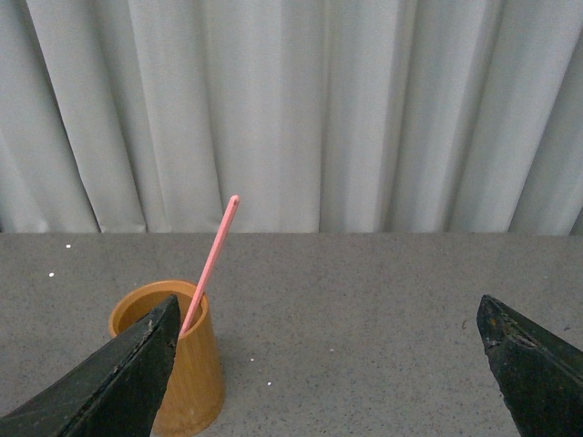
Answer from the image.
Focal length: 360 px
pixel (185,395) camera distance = 12.4 inches
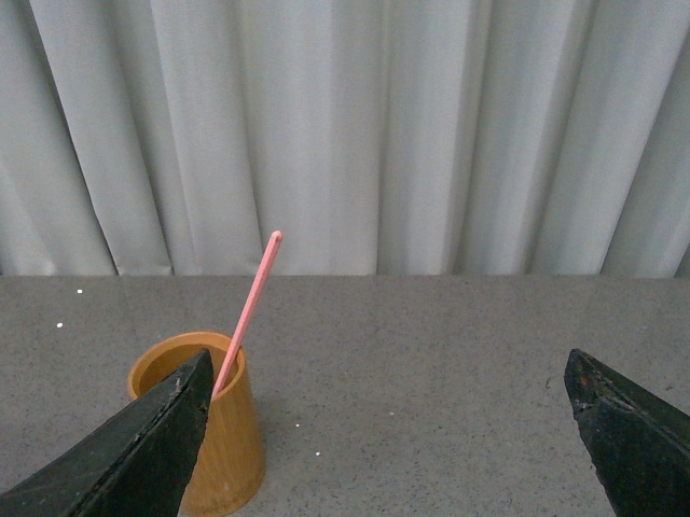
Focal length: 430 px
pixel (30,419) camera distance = 16.8 inches
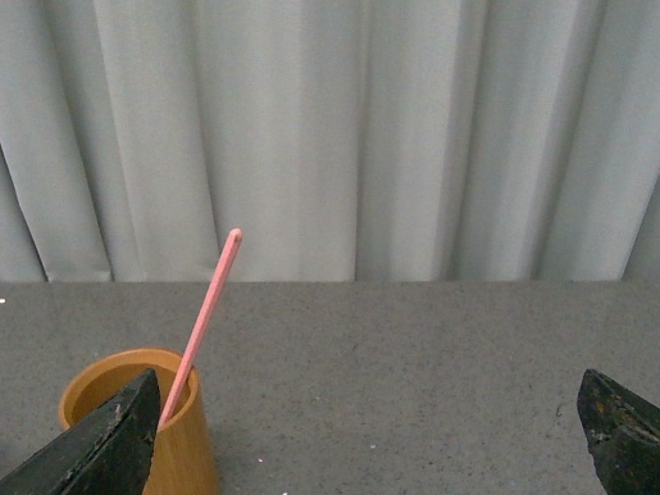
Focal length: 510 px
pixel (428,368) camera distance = 20.1 inches
